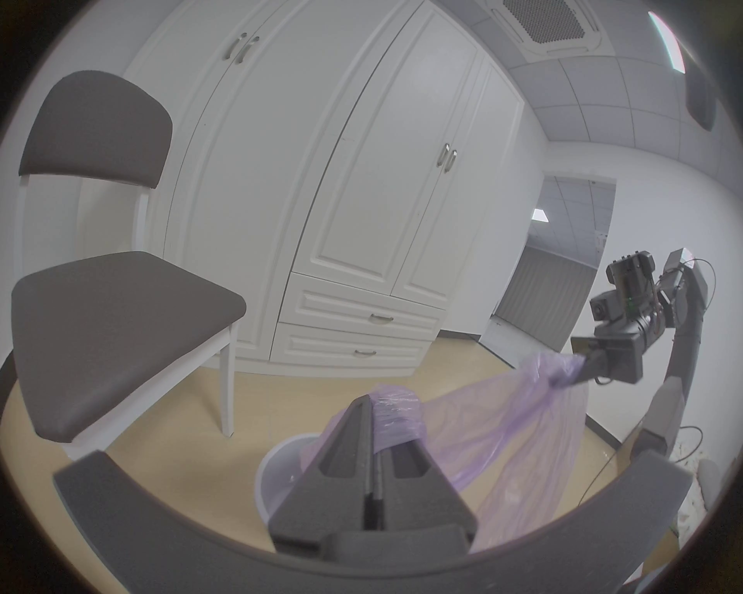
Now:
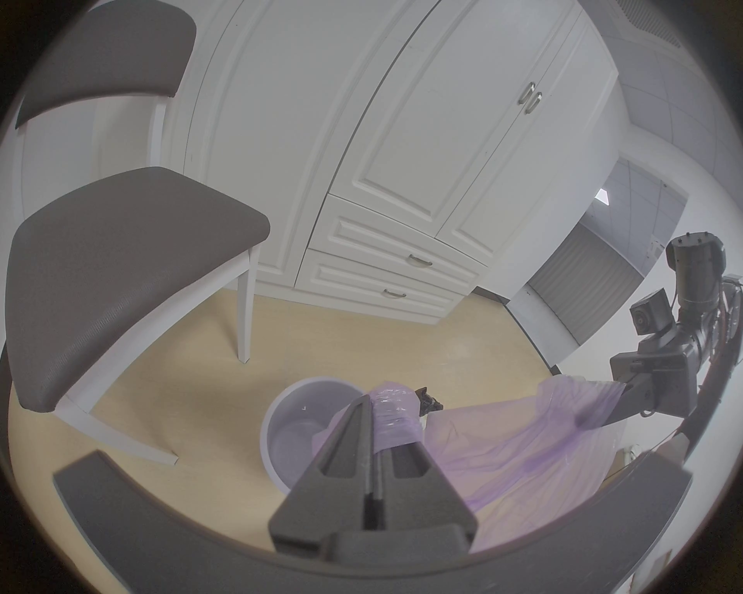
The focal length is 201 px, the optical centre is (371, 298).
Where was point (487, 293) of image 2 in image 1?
[455, 334]
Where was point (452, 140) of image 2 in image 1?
[388, 211]
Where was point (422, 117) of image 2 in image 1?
[360, 197]
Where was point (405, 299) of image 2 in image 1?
[376, 356]
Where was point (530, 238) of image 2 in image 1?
[482, 274]
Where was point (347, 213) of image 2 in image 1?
[309, 286]
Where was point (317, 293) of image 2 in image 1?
[292, 364]
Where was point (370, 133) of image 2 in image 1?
[320, 217]
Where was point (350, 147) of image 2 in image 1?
[305, 231]
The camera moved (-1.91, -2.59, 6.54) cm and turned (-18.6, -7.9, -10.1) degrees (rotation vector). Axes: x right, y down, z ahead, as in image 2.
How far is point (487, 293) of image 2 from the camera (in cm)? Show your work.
Match in image 1: (455, 334)
Lens distortion: too large to triangulate
Estimated depth ≈ 199.8 cm
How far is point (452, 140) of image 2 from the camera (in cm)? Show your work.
Match in image 1: (388, 211)
Lens distortion: too large to triangulate
Estimated depth ≈ 45.3 cm
